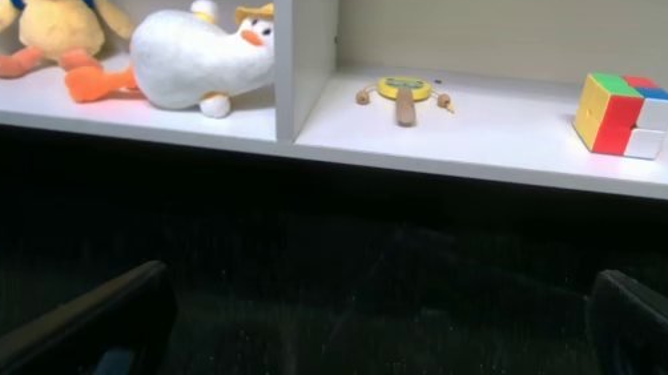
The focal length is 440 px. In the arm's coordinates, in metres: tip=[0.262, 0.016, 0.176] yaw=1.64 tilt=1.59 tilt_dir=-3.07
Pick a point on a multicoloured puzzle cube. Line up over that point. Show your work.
Multicoloured puzzle cube: at (626, 113)
Going straight down, the gripper lands: below the image
Error right in the image ≈ 0.178 m
Error up in the image ≈ 0.224 m
Image right, in the arm's axes = (cos(yaw), sin(yaw)) = (cos(1.64), sin(1.64)) = (-0.069, 0.998)
Image up, in the arm's axes = (-sin(yaw), cos(yaw)) = (-0.998, -0.069)
Move = error right × image right + error up × image up = 0.178 × (-0.069, 0.998) + 0.224 × (-0.998, -0.069) = (-0.236, 0.162) m
Target = tip + move = (0.262, 0.016) + (-0.236, 0.162) = (0.026, 0.178) m
Distance to move = √((-0.236)² + 0.162²) = 0.286 m
Lined up before moving (within 0.02 m)? 0.286 ≥ 0.02, so no
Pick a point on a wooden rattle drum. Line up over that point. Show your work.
Wooden rattle drum: at (406, 89)
Going straight down, the gripper lands: below the image
Error right in the image ≈ 0.019 m
Error up in the image ≈ 0.305 m
Image right, in the arm's axes = (cos(yaw), sin(yaw)) = (cos(1.64), sin(1.64)) = (-0.069, 0.998)
Image up, in the arm's axes = (-sin(yaw), cos(yaw)) = (-0.998, -0.069)
Move = error right × image right + error up × image up = 0.019 × (-0.069, 0.998) + 0.305 × (-0.998, -0.069) = (-0.306, -0.002) m
Target = tip + move = (0.262, 0.016) + (-0.306, -0.002) = (-0.044, 0.014) m
Distance to move = √((-0.306)² + (-0.002)²) = 0.306 m
Lined up before moving (within 0.02 m)? 0.306 ≥ 0.02, so no
